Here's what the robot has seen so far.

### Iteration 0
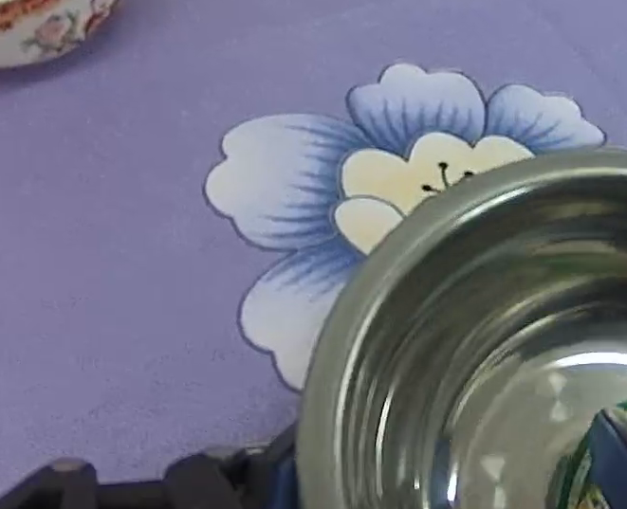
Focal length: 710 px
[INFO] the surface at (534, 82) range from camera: 24.0cm
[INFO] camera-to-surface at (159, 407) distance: 17.6cm
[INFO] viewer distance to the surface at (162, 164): 22.5cm

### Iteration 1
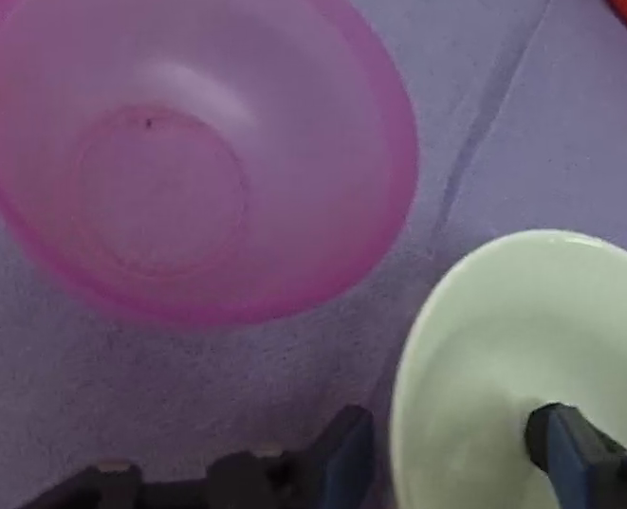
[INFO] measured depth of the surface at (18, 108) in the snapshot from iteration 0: 24.6cm
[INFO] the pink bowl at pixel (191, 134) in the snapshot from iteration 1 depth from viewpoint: 18.9cm
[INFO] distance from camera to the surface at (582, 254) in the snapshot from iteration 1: 15.6cm
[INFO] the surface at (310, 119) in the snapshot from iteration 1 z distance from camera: 18.0cm
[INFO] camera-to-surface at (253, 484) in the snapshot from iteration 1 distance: 9.5cm
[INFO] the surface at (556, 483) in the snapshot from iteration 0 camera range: 14.8cm
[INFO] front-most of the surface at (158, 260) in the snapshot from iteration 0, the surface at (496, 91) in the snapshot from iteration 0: the surface at (158, 260) in the snapshot from iteration 0
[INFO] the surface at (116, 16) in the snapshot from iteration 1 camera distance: 16.5cm
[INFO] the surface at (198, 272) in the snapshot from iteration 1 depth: 17.2cm
